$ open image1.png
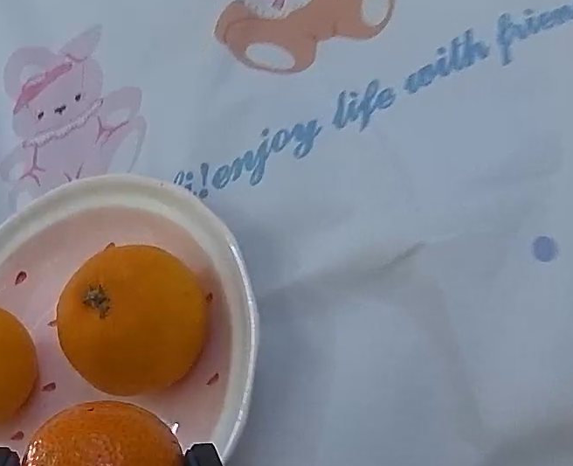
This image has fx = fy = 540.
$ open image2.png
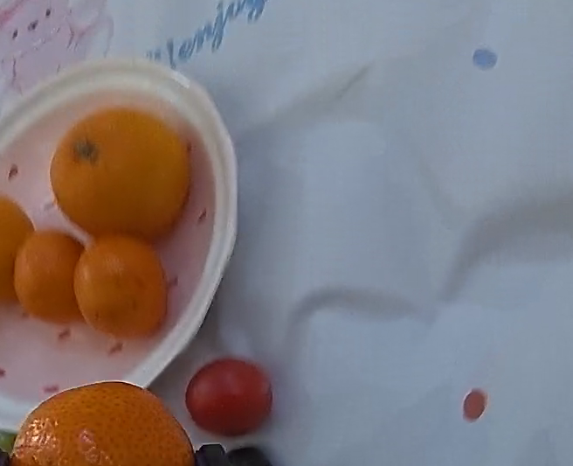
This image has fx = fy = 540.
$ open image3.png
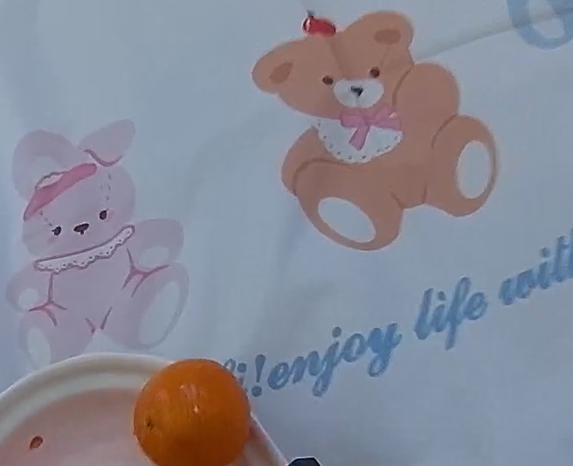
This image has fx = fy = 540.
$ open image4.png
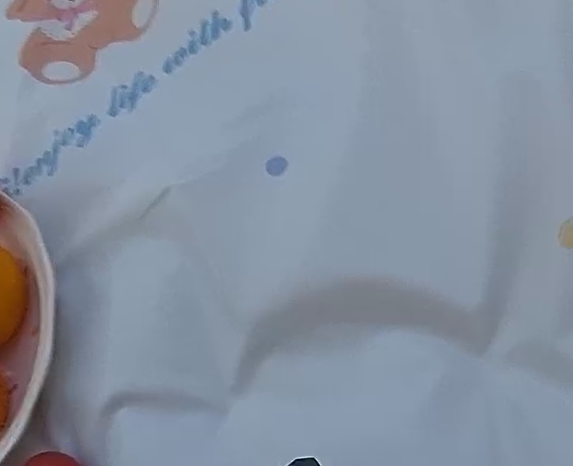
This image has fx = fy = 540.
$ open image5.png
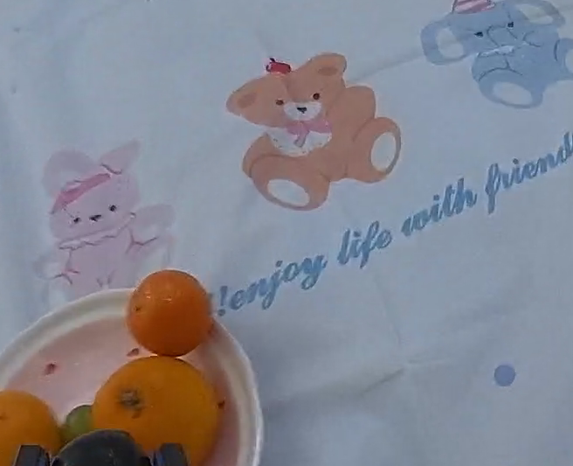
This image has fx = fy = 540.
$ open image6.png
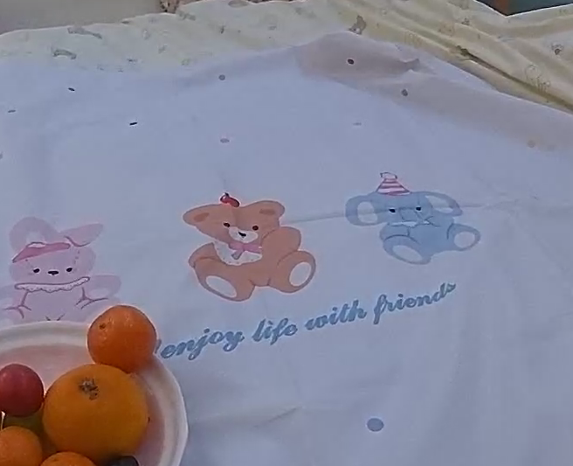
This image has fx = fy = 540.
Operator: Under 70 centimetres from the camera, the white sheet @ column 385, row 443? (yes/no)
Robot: yes
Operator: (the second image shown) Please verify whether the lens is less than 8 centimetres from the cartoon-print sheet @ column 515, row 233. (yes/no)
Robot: no
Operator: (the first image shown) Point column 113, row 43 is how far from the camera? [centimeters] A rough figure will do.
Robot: Approximately 33 centimetres.
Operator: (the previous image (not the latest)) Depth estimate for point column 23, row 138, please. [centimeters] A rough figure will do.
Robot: Estimated at 45 centimetres.
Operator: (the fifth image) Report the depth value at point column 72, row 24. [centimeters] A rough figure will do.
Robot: Roughly 56 centimetres.
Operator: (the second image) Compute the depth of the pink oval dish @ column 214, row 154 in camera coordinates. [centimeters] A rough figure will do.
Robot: Approximately 23 centimetres.
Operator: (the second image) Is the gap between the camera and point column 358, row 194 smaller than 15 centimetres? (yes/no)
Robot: no
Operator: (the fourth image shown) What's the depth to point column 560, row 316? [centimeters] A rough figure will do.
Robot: The camera is 19 centimetres from point column 560, row 316.
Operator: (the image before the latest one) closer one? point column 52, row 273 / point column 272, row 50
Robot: Point column 52, row 273 is the nearer one.
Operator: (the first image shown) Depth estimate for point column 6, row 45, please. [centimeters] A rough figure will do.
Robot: The depth is 38 centimetres.
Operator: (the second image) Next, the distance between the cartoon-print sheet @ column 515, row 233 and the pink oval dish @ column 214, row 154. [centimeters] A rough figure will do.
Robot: They're about 13 centimetres apart.
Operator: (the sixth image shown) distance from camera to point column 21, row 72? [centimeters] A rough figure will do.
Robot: Approximately 79 centimetres.
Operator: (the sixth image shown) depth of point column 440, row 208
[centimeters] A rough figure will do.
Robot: Its depth is about 53 centimetres.
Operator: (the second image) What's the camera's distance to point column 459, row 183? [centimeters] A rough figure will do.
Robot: 20 centimetres from the camera.
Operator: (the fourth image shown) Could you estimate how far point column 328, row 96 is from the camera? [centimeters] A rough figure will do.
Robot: That's 25 centimetres.
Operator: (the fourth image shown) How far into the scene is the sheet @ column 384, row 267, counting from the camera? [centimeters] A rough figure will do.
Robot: Estimated at 21 centimetres.
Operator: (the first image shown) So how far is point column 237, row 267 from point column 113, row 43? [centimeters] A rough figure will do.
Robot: Roughly 20 centimetres.
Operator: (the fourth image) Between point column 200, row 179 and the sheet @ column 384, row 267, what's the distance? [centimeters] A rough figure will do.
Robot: roughly 10 centimetres
